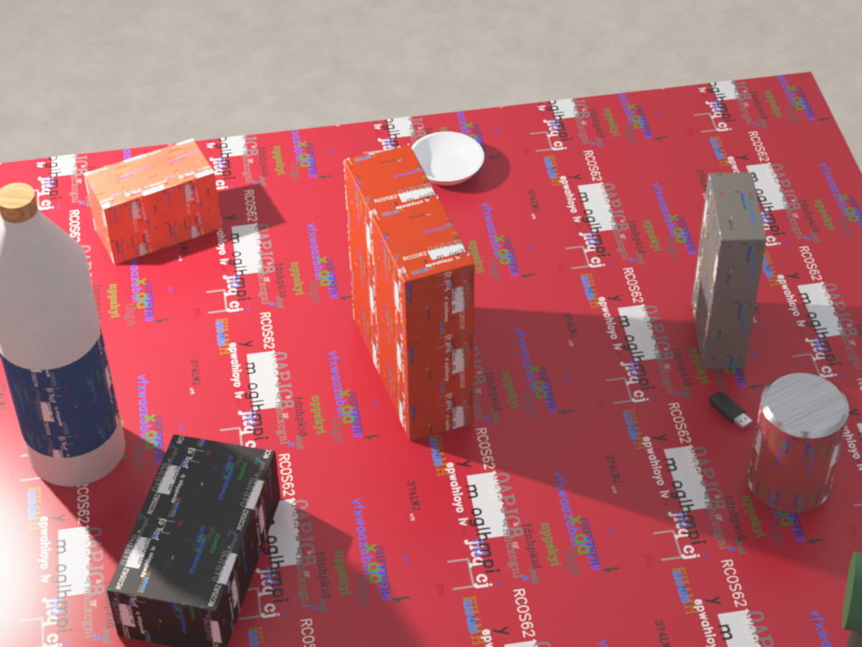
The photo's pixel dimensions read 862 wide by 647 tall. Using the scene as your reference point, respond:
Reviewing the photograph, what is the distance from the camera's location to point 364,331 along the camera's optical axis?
66.94 inches

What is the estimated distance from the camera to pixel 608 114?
6.389ft

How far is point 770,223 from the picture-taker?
1824 mm

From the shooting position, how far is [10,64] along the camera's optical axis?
355.5cm

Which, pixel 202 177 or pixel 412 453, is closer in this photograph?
pixel 412 453

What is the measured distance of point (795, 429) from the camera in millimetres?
1489

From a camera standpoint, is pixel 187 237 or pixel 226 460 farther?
pixel 187 237

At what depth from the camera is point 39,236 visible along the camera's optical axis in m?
1.42

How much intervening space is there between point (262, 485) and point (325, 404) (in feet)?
0.55

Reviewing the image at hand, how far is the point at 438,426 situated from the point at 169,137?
1.89 meters

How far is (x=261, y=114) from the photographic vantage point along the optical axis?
135.28 inches

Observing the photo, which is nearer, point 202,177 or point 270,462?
point 270,462

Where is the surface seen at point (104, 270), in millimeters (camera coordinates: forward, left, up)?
(1789, 328, 53)

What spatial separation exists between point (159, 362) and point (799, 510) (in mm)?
613

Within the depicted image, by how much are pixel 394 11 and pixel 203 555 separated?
235.2cm

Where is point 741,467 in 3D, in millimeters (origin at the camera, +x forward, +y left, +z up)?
(1603, -280, -130)

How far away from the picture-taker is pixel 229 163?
1.90m

